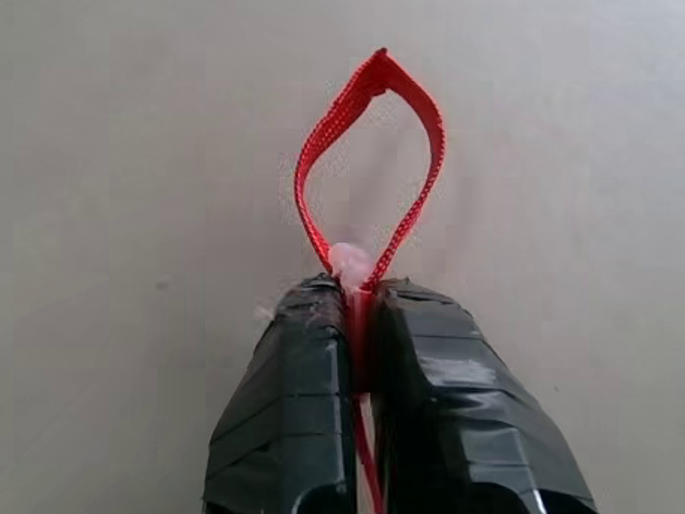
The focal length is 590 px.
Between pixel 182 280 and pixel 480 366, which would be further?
pixel 182 280

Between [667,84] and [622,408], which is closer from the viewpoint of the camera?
[622,408]

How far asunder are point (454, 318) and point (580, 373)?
4.8cm

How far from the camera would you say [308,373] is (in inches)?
2.63

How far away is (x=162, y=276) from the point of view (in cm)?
11.7

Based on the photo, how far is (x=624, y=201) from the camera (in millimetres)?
138

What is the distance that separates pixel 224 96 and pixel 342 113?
1.30 inches

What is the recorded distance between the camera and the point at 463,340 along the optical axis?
7.4 cm

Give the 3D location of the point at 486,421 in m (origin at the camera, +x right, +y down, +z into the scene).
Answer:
(0.015, 0.017, 0.063)

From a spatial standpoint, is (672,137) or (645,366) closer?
(645,366)

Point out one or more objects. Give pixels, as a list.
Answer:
- thin red loop keychain [367, 158]

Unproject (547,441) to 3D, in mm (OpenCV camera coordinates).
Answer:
(21, 19, 64)

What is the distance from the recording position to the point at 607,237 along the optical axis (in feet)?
0.43

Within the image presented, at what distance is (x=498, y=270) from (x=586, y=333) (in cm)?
2.1

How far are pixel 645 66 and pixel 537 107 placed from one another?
0.121ft

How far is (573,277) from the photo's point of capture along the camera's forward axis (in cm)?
12.6

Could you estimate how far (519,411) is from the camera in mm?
65

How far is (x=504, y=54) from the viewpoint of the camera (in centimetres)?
16.0
